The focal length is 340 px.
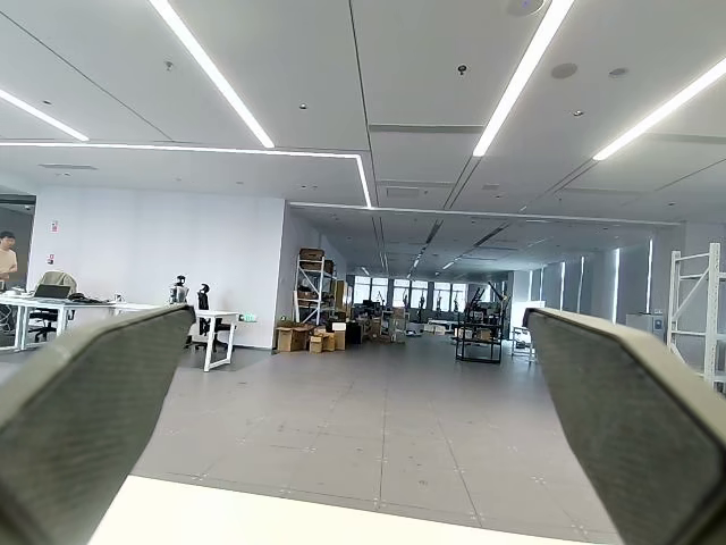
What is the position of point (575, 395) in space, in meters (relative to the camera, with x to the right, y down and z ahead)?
(0.046, 0.022, 0.075)

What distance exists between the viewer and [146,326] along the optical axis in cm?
7.2

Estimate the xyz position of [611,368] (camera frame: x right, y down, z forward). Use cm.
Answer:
(4.7, 1.4, 6.4)

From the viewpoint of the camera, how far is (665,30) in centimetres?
165.9

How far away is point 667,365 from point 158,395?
10.0cm

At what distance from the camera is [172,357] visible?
8.5 centimetres

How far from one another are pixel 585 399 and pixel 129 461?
0.302 feet

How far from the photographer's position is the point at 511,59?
6.417 feet

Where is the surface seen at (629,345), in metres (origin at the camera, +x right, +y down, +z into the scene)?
(0.048, 0.010, 0.061)

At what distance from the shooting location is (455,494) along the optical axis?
5.542 feet

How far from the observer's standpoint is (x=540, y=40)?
1.80 meters

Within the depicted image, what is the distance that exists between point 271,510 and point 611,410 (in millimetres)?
479

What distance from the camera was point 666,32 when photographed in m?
1.67

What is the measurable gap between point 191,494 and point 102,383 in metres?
0.51

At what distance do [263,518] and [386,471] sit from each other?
5.258ft

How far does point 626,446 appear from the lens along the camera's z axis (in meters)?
0.06

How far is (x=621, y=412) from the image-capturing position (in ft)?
0.20
